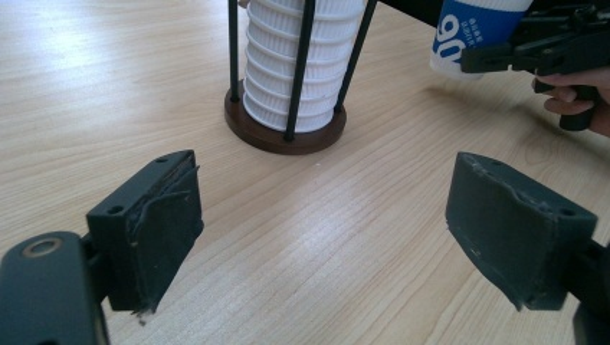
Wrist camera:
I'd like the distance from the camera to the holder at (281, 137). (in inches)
I'd estimate 9.6 inches.
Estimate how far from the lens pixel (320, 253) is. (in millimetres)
Maybe 192 millimetres.
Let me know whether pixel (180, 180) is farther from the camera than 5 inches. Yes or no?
no
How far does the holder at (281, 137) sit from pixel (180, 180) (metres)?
Around 0.159 metres, point to point.
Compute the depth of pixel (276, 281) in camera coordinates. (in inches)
It's 6.9 inches away.
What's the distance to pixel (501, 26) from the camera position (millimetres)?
It's roughly 278 millimetres from the lens.
